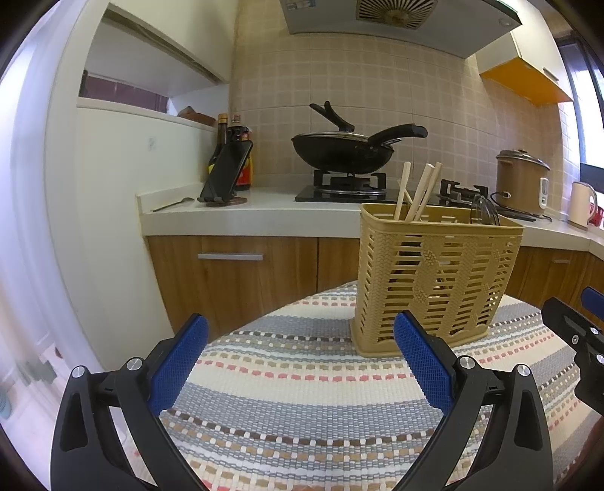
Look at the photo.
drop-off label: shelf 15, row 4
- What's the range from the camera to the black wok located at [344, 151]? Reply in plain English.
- Measured from the camera, the black wok located at [344, 151] is 21.6 inches away.
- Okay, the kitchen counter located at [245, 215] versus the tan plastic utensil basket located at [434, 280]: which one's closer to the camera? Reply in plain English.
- Of the kitchen counter located at [245, 215] and the tan plastic utensil basket located at [434, 280], the one in front from the camera's view is the tan plastic utensil basket.
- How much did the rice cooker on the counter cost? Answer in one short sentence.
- The photo can't tell you what it cost.
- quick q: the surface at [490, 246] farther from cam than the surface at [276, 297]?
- Nope
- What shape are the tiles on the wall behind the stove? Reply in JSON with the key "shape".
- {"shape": "square"}
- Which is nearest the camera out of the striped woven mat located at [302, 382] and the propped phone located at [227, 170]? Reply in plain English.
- Of the two, the striped woven mat located at [302, 382] and the propped phone located at [227, 170], the one nearest the camera is the striped woven mat.
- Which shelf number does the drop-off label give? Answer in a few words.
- Shelf 15
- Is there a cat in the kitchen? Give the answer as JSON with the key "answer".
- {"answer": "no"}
